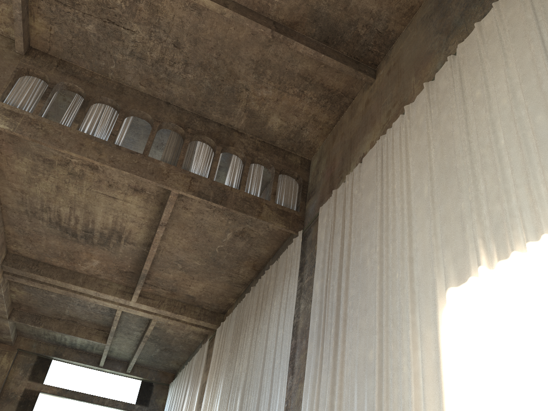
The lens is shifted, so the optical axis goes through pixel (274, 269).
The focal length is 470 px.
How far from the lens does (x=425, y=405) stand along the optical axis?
18.6 feet

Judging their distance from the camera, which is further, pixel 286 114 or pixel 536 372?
pixel 286 114

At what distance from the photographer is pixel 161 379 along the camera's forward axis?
84.9 ft

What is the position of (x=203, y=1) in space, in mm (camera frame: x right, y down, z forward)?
(-1514, -5718, 10044)

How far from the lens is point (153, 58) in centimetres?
1181

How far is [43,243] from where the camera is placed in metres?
15.9

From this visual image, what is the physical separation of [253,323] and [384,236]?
6703 millimetres

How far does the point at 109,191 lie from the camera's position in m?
13.0

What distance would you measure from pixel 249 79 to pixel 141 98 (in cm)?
301

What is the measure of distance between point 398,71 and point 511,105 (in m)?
4.68

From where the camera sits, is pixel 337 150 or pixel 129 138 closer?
pixel 337 150

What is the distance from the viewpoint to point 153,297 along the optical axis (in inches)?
709

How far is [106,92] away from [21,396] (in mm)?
17398

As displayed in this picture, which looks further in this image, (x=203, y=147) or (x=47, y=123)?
(x=203, y=147)

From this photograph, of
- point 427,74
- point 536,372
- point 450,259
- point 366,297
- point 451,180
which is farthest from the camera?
point 427,74

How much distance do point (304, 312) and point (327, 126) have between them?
5.41m

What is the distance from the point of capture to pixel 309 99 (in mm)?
12297

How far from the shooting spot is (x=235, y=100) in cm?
1261

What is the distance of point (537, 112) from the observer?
17.9 feet

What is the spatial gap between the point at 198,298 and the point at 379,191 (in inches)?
423

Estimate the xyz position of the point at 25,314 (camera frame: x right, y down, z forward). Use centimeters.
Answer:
(-1110, 205, 2105)

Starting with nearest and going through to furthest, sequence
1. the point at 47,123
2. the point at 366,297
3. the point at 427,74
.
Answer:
the point at 366,297, the point at 427,74, the point at 47,123

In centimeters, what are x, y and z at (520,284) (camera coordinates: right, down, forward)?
(257, 16, 490)
